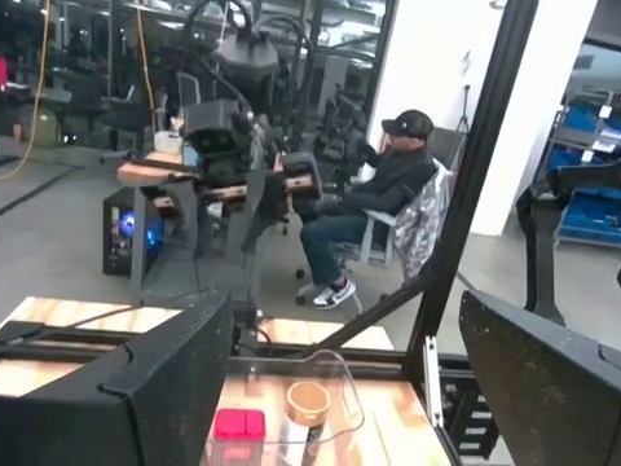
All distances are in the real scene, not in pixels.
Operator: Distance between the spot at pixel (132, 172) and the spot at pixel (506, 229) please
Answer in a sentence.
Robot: I get 4.18 meters.
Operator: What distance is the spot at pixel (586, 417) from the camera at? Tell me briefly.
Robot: Around 0.06 meters.
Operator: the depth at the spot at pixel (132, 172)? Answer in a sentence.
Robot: The spot at pixel (132, 172) sits about 1.85 meters away.
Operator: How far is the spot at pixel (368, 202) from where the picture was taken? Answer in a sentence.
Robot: I'd say 2.09 meters.
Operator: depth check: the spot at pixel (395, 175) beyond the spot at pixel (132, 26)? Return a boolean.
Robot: false
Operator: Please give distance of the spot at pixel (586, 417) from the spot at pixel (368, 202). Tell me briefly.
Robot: Looks like 2.05 meters.
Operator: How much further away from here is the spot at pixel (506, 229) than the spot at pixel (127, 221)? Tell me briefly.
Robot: 2.38 meters more distance.
